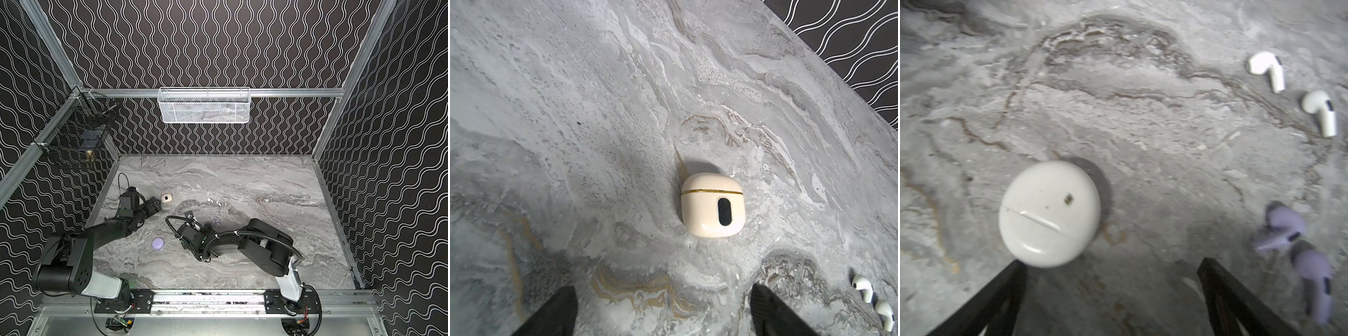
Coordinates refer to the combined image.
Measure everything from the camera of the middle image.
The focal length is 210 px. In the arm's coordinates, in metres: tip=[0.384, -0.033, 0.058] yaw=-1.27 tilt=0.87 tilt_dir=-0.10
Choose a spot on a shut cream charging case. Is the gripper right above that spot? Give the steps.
Shut cream charging case: pixel (712, 204)
Where the gripper would land: (630, 285)
Offset right in the picture ≈ 0.050 m
Offset up in the picture ≈ 0.049 m
Picture right, in the arm's axes = (cos(yaw), sin(yaw)) = (cos(-1.27), sin(-1.27)) = (0.296, -0.955)
Picture up, in the arm's axes = (-sin(yaw), cos(yaw)) = (0.955, 0.296)
Move = offset right × picture right + offset up × picture up = 0.050 × (0.296, -0.955) + 0.049 × (0.955, 0.296) = (0.062, -0.033) m
Target = tip + move = (0.384, -0.033) + (0.062, -0.033) = (0.446, -0.066) m
Distance to move = √(0.062² + (-0.033)²) = 0.070 m
Lined up (within 0.02 m)? 0.070 ≥ 0.02, so no
